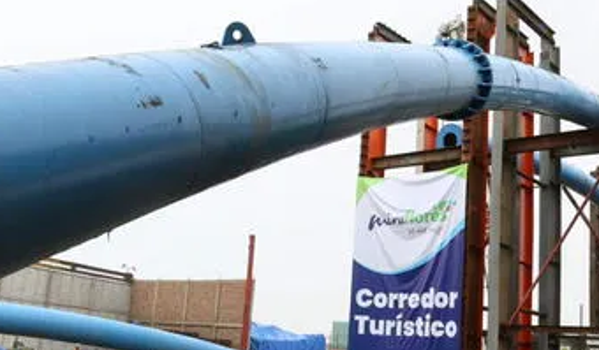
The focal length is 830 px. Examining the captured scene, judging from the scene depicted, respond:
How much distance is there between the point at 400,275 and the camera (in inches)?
801

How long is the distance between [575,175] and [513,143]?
303 inches

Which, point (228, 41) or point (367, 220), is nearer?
point (228, 41)

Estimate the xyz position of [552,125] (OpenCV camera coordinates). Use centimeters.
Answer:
(675, -132, 2200)

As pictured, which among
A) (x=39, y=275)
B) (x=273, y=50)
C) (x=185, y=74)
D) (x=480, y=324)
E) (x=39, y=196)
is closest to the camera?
(x=39, y=196)

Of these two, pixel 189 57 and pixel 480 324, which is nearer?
pixel 189 57

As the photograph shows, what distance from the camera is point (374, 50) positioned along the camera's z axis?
20.3 ft

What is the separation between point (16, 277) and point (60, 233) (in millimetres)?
42344

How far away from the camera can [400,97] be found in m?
6.35

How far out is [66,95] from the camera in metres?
3.47

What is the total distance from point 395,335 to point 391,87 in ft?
48.3

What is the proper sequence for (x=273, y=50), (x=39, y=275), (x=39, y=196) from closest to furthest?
(x=39, y=196) → (x=273, y=50) → (x=39, y=275)

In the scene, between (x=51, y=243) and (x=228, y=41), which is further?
(x=228, y=41)

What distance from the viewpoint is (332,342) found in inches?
3097

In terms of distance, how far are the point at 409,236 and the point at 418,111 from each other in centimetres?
1358

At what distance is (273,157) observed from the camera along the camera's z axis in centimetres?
488

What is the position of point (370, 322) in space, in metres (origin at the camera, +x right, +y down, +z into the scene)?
(1.78, 3.69, 20.59)

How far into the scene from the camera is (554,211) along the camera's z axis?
69.3 feet

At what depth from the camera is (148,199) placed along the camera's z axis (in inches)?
155

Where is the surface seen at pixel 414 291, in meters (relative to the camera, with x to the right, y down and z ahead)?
(2.80, 2.82, 19.97)

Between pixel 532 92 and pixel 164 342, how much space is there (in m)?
20.5

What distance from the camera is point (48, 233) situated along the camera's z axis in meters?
3.47

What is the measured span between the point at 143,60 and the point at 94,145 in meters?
0.77
